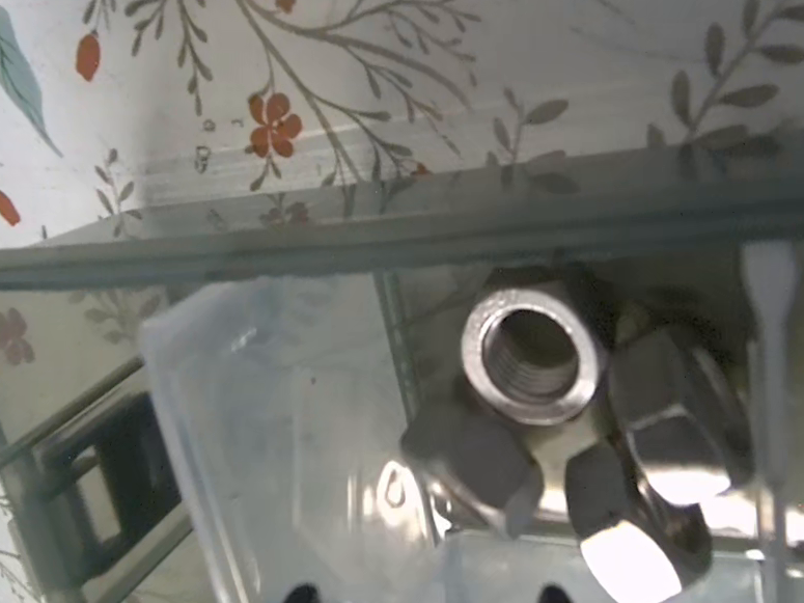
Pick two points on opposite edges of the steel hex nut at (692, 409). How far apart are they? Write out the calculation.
True size ≈ 1.8 cm
Edges: (624, 446), (731, 388)
Apparent size = √((731 - 624)² + (446 - 388)²) = 122 px
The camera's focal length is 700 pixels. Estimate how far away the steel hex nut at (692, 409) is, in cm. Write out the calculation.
Distance = focal length × true size / apparent size = 700 × 1.8 / 122 = 10.3 cm
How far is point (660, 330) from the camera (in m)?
0.107
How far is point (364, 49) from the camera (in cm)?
12.9
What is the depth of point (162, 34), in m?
0.145
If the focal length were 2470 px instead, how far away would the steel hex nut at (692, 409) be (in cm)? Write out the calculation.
Distance = focal length × true size / apparent size = 2470 × 1.8 / 122 = 36.4 cm
